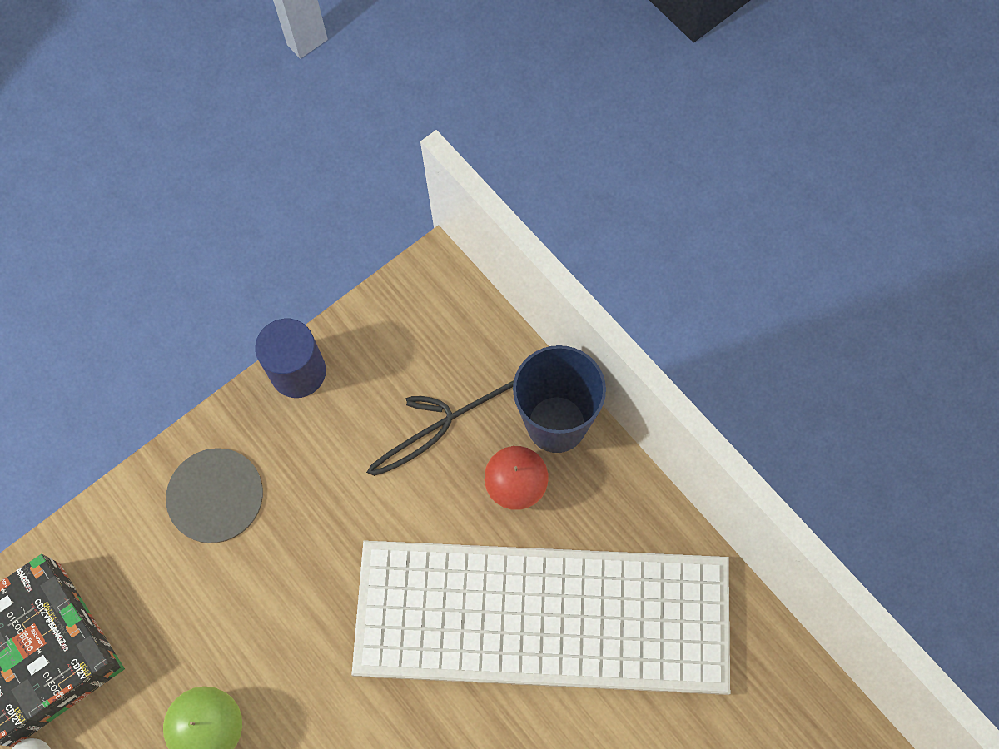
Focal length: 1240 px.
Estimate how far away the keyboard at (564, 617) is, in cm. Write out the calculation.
True size ≈ 35.7 cm
Opposite edges: (357, 607), (729, 625)
Size in pixels = √((729 - 357)² + (625 - 607)²) = 372 px
Distance from the camera = focal length × true size / size in pixels = 1240 × 35.7 / 372 = 119.0 cm
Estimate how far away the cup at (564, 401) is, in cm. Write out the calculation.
True size ≈ 9.5 cm
Opposite edges: (541, 348), (581, 440)
Size in pixels = √((581 - 541)² + (440 - 348)²) = 100 px
Distance from the camera = focal length × true size / size in pixels = 1240 × 9.5 / 100 = 117.8 cm
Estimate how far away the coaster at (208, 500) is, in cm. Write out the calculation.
True size ≈ 9.7 cm
Opposite edges: (179, 530), (249, 460)
Size in pixels = √((249 - 179)² + (530 - 460)²) = 99 px
Distance from the camera = focal length × true size / size in pixels = 1240 × 9.7 / 99 = 121.5 cm
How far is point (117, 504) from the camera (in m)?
1.247
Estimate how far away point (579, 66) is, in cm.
239.4
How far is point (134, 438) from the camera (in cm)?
216.1
